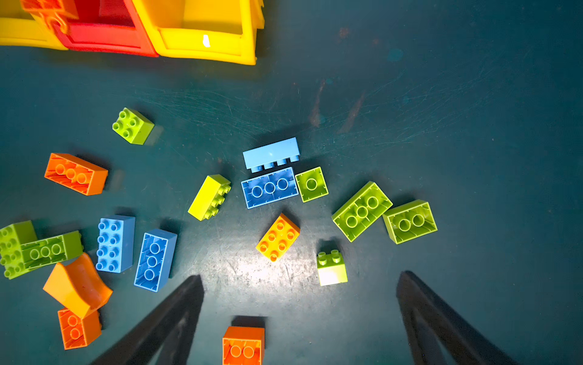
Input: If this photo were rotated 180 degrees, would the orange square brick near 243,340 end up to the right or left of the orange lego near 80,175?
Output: Left
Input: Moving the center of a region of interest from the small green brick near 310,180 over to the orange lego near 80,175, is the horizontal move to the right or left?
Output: Left
